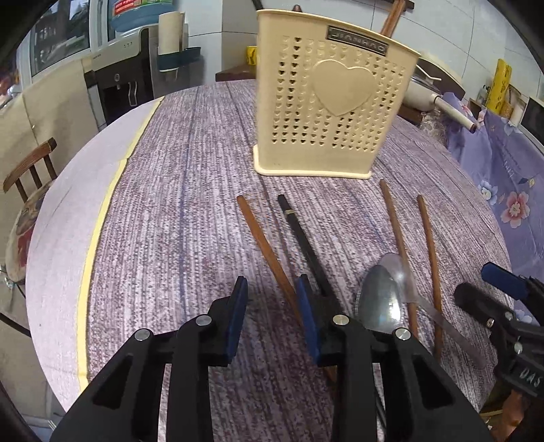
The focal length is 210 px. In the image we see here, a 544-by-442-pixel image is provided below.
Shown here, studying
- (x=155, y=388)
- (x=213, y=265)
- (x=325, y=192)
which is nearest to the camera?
(x=155, y=388)

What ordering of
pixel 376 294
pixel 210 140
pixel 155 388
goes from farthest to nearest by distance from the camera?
pixel 210 140 > pixel 376 294 > pixel 155 388

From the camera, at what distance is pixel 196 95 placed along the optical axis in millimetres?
373

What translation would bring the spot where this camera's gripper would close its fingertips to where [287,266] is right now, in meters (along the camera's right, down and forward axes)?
(0.010, -0.009, 0.010)

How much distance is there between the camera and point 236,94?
14.77 inches

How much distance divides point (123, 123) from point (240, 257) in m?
0.383

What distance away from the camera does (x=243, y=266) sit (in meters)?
0.139

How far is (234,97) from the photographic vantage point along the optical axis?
0.360 m

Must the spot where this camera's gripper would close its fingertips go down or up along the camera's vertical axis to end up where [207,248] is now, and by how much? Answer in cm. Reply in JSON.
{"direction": "up", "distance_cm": 2.1}

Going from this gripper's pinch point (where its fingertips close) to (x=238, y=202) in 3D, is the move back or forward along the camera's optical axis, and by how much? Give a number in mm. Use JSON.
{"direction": "forward", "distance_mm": 43}

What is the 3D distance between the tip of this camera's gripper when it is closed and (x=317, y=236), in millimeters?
53

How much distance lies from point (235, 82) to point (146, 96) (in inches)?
14.02

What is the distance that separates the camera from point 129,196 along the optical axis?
0.172 m

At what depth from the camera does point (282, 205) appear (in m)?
0.170

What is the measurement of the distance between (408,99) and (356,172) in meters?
0.620

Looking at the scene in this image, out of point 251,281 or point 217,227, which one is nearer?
point 251,281

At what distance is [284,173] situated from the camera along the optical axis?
0.654 feet

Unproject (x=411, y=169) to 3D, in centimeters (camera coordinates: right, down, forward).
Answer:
(20.2, -8.5, 24.5)

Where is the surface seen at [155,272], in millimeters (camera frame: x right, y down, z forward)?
(-83, 31, 129)

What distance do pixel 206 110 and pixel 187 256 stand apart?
0.939ft

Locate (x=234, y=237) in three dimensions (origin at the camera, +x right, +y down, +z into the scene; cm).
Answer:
(-2.8, 0.7, 15.3)

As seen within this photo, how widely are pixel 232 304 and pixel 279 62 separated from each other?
0.156 metres

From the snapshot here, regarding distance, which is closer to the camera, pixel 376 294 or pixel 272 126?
pixel 376 294

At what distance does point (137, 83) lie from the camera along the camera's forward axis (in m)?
0.477

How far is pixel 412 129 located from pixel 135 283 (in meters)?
0.574

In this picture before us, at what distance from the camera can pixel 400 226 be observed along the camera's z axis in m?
0.173

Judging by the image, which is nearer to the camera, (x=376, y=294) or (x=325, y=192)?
(x=376, y=294)
